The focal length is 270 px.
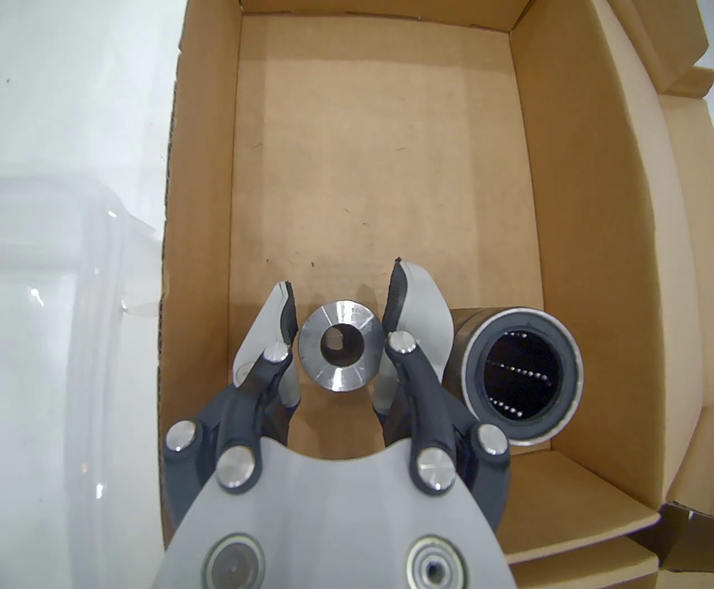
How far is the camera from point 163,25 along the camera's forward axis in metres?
0.179

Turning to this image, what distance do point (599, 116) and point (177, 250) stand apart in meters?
0.221

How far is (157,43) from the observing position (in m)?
0.177

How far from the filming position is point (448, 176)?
0.175 metres

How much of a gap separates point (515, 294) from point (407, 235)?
81mm

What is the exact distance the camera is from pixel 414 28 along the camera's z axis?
18.4 cm

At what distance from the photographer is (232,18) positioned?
15.8 cm

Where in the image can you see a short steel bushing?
[342,347]

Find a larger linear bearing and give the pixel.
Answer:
(518,379)

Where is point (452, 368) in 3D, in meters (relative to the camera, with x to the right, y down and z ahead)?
(0.039, 0.032, 0.099)

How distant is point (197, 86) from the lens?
118 millimetres

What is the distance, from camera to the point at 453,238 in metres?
0.172

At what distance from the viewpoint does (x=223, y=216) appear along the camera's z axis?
0.487ft

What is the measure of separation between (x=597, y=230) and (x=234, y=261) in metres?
0.208

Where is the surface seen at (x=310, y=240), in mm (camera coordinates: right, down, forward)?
(-24, -26, 166)

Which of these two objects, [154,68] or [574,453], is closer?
[574,453]

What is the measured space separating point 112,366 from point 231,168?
0.458 ft

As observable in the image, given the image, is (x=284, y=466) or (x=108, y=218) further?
(x=108, y=218)

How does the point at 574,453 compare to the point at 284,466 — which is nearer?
the point at 284,466
